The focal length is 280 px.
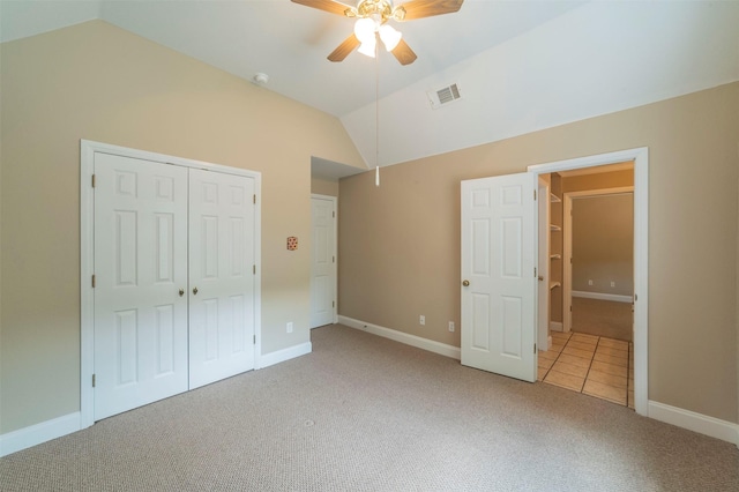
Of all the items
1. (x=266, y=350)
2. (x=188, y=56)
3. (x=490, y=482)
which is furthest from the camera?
(x=266, y=350)

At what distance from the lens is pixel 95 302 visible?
2.18 meters

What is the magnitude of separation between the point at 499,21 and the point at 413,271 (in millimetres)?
2752

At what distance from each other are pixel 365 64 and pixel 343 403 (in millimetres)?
3130

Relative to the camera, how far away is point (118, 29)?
88.4 inches

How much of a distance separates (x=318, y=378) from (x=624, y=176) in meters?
5.97

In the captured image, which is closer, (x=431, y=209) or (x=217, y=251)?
(x=217, y=251)

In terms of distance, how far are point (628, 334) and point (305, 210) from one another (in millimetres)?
5132

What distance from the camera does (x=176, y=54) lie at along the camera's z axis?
2533mm

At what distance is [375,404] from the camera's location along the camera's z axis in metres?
2.47

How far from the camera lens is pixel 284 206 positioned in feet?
11.0

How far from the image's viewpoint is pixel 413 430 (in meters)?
2.13

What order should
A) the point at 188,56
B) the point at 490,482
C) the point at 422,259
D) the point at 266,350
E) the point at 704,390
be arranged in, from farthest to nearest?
the point at 422,259 → the point at 266,350 → the point at 188,56 → the point at 704,390 → the point at 490,482

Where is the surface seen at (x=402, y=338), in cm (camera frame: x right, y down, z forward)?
(47, 132, 402)

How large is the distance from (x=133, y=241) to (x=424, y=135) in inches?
125

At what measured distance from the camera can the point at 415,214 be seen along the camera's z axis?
389 cm

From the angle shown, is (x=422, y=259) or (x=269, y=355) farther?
(x=422, y=259)

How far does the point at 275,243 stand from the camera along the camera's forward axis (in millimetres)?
3279

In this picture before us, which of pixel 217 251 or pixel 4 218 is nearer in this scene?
pixel 4 218

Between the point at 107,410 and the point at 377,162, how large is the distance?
3882mm

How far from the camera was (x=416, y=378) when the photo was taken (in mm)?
2963

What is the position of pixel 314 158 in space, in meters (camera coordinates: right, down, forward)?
(-0.73, -1.16, 3.74)

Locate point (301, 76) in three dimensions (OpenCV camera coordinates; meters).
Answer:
(-0.69, -1.74, 2.90)
